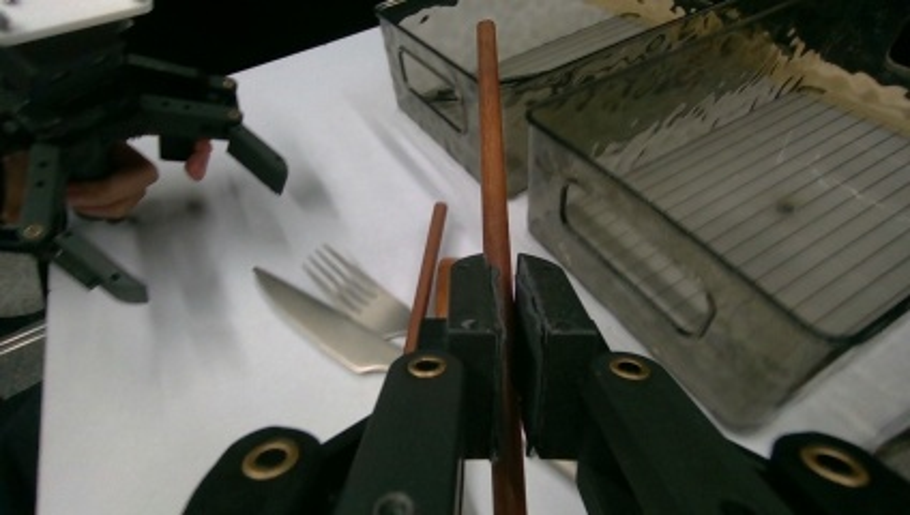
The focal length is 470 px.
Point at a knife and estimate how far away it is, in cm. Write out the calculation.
Pixel: (348, 342)
Edge pixels: (308, 338), (330, 306)
Apparent size = sqrt((330 - 308)^2 + (338 - 306)^2) = 39 px
Actual size ≈ 1.9 cm
Distance from the camera = focal length * actual size / apparent size = 470 * 1.9 / 39 = 22.9 cm
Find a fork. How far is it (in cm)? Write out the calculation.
Pixel: (365, 301)
Edge pixels: (344, 312), (371, 278)
Apparent size = sqrt((371 - 344)^2 + (312 - 278)^2) = 43 px
Actual size ≈ 2.4 cm
Distance from the camera = focal length * actual size / apparent size = 470 * 2.4 / 43 = 26.2 cm
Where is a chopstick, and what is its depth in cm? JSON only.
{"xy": [436, 219], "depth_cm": 26.5}
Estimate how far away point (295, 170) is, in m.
0.339
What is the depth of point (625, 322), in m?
0.221
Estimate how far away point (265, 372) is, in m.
0.231
